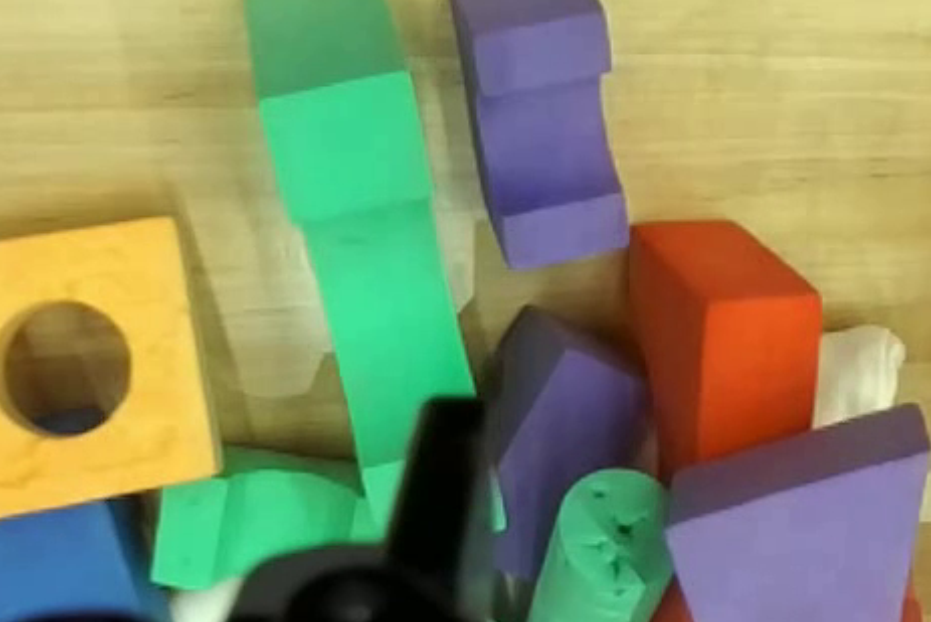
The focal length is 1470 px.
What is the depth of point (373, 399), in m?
0.422
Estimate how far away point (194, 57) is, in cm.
40.9
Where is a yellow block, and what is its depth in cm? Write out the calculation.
Location: (9, 470)
Edges: (32, 238), (80, 501)
Apparent size = sqrt((80 - 32)^2 + (501 - 238)^2) = 267 px
True size: about 7.4 cm
Depth = focal length * true size / apparent size = 1470 * 7.4 / 267 = 40.7 cm
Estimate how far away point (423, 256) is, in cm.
41.7
